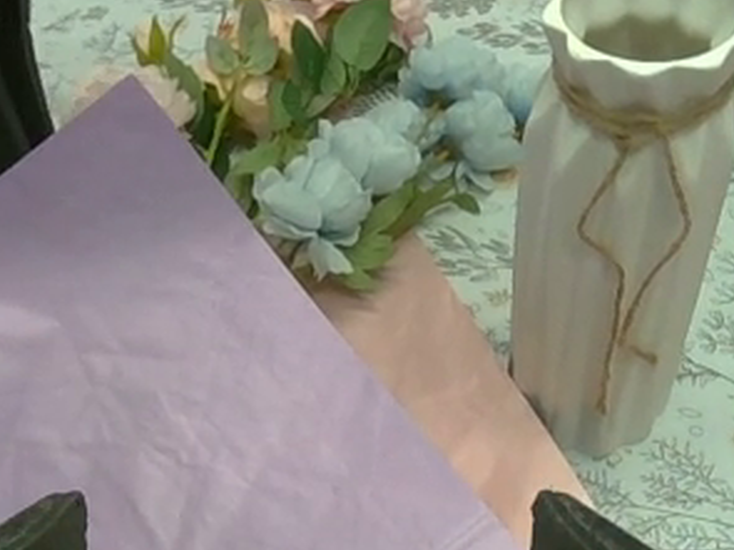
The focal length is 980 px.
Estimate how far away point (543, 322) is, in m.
0.43
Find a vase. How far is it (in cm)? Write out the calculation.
Pixel: (653, 23)
Edge pixels: (521, 175), (718, 218)
Size in pixels = sqrt((718 - 521)**2 + (218 - 175)**2) = 202 px
True size ~ 7.4 cm
Distance = focal length * true size / size in pixels = 980 * 7.4 / 202 = 35.9 cm
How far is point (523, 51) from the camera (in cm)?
67.2
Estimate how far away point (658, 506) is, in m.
0.48
